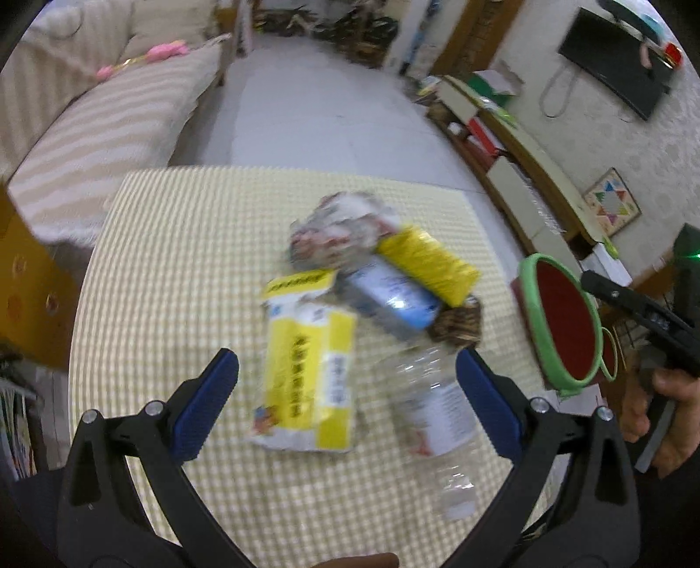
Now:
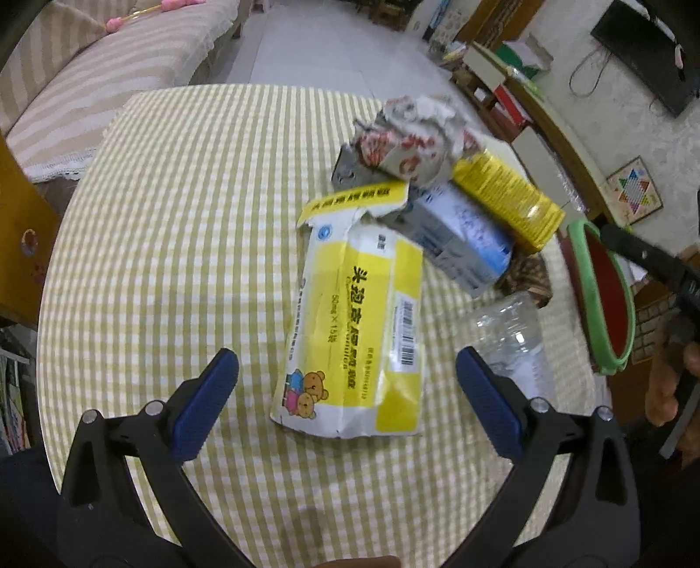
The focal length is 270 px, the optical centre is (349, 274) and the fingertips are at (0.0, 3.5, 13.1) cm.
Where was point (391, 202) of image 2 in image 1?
[320, 288]
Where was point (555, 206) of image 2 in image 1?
[469, 270]
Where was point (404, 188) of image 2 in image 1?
[330, 277]
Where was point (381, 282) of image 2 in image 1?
[318, 345]
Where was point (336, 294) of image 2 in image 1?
[284, 355]
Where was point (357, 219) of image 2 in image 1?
[297, 301]
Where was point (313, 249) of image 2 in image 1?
[270, 322]
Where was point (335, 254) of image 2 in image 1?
[283, 327]
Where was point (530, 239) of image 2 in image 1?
[450, 297]
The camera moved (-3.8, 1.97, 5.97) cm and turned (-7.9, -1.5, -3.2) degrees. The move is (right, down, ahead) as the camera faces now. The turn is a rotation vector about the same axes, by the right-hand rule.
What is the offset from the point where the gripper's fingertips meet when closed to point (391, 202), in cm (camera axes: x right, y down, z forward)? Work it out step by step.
In image 1: (320, 288)
Lens distortion: small
Without the rotation = (320, 288) rotated by (7.9, 1.5, 3.2) degrees = (327, 249)
Parallax in x = 327 - 391 = -64 px
Pixels from centre = 327 - 349 = -22 px
Depth = (focal length * move right - pixels from centre * move ahead) / parallax = (270 * (-3.8) - (-22) * 5.97) / (-64) = (-1026 - (-131.34)) / (-64) = -894.66 / (-64) = 14.0 cm
Right of the camera ~ 2.2 cm
Down from the camera ~ -3.9 cm
Offset = (right, down, depth) - fingertips = (2.2, -3.9, 14.0) - (0.0, 3.5, 13.1) = (2.2, -7.4, 0.9) cm
Would the fingertips close on that exact spot? no
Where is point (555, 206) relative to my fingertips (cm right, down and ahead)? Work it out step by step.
In image 1: (469, 270)
Lens distortion: too large to triangulate
Depth by eye ~ 14.6 cm
Right of the camera ~ 14.7 cm
Down from the camera ~ -4.8 cm
Offset = (right, down, depth) - fingertips = (14.7, -4.8, 14.6) - (0.0, 3.5, 13.1) = (14.7, -8.3, 1.5) cm
Would the fingertips close on that exact spot? no
